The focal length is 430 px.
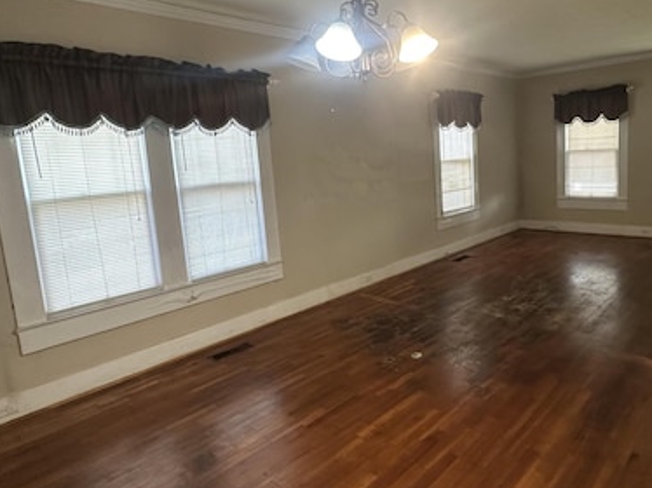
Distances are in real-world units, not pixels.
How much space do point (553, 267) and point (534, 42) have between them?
8.64 ft

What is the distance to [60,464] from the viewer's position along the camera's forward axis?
2.55 metres

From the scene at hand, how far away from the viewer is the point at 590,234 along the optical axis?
5.99 m

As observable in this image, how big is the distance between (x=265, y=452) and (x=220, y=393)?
2.49 ft

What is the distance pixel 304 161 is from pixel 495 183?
11.8ft

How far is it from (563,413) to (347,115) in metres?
3.31

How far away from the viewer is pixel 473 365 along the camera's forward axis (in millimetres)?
2795

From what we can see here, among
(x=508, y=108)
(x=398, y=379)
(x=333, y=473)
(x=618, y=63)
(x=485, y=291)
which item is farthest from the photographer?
(x=508, y=108)

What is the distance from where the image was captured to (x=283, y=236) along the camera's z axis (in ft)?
13.4

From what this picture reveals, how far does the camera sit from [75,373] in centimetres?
322

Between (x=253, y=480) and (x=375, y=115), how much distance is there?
11.8 ft

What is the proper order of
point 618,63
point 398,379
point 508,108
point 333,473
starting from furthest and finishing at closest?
point 508,108 > point 618,63 > point 398,379 > point 333,473

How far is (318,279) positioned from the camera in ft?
14.3

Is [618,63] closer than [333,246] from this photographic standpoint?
No

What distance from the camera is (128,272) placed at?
11.1 ft

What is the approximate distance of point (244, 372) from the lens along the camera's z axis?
321 centimetres

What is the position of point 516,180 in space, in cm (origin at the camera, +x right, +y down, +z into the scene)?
(325, -108, 672)

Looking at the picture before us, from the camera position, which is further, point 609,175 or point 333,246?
point 609,175

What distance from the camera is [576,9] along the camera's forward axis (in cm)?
330

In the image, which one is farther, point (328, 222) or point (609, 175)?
point (609, 175)

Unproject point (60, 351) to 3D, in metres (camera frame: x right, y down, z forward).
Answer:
(-1.59, 0.64, 3.17)

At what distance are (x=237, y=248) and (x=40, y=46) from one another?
184 cm

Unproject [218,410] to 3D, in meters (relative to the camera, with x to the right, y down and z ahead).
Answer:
(-0.57, 0.95, 2.79)
